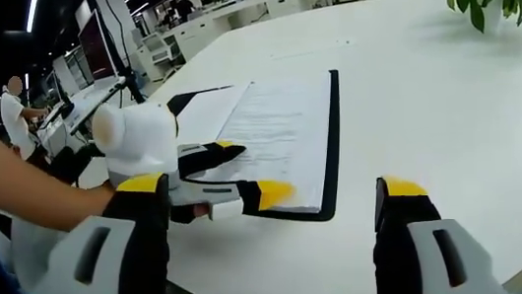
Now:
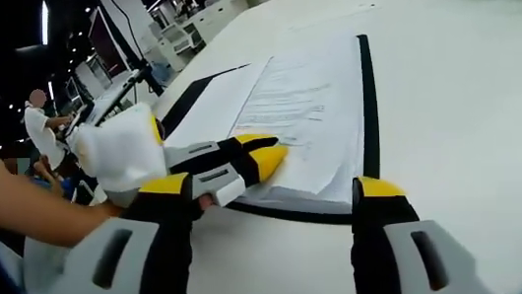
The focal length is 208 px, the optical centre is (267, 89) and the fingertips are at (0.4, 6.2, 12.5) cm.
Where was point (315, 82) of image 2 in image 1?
[289, 109]
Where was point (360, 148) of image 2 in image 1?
[322, 166]
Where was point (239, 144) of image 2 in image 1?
[222, 148]
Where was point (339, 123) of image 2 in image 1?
[306, 147]
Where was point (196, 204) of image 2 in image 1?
[189, 210]
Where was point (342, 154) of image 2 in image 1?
[307, 170]
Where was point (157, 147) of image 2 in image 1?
[173, 138]
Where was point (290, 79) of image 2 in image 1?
[267, 104]
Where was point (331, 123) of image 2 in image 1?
[300, 146]
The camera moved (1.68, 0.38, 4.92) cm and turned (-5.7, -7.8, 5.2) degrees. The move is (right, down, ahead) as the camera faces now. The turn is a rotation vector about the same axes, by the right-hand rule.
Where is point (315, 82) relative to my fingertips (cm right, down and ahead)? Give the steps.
Match in image 1: (289, 109)
Lens distortion: small
Corrected for the turn = (289, 109) rotated by (5.7, 7.8, -5.2) degrees = (319, 85)
Shift in x = 319 - 315 = 4 px, too small to triangulate
Estimated depth ≈ 29.3 cm
Right of the camera = (x - centre x) × depth / focal length = (315 - 267) × 29.3 / 208 = 6.8 cm
Down from the camera = (y - centre y) × depth / focal length = (82 - 89) × 29.3 / 208 = -1.0 cm
Offset = (right, down, depth) - fingertips = (6.8, -1.0, 29.3) - (0.4, 6.2, 12.5) = (6.4, -7.2, 16.8) cm
Between the fingers? no
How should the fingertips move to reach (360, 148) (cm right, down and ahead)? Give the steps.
Match in image 1: (322, 166)
Lens distortion: too large to triangulate
Estimated depth ≈ 17.6 cm
Right of the camera ≈ 8.7 cm
Down from the camera ≈ 5.5 cm
Offset = (right, down, depth) - fingertips = (8.7, 5.5, 17.6) - (0.4, 6.2, 12.5) = (8.3, -0.7, 5.1) cm
Between the fingers? no
